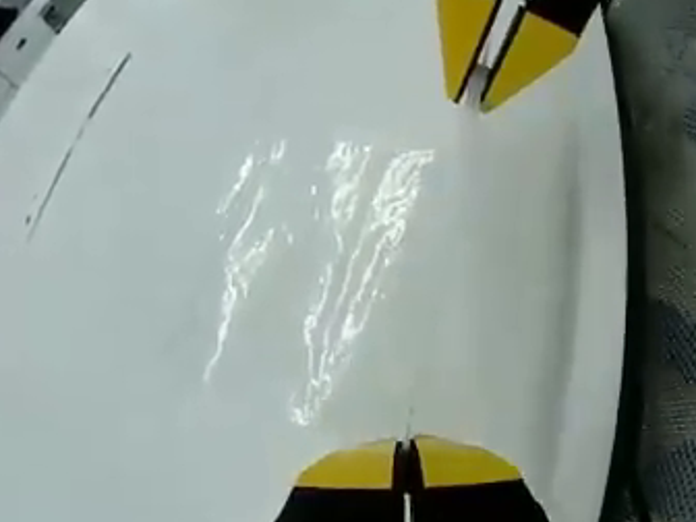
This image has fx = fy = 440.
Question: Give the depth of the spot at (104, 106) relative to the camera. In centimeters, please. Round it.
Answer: It's about 51 cm away.

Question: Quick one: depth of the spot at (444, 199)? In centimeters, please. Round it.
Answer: That's 25 cm.

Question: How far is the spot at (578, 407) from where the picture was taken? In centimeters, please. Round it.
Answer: Roughly 18 cm.

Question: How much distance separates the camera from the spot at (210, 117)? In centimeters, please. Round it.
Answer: I'd say 38 cm.

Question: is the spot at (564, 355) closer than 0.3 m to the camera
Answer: Yes.

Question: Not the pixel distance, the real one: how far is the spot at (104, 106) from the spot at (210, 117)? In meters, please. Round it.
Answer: Looks like 0.26 m.

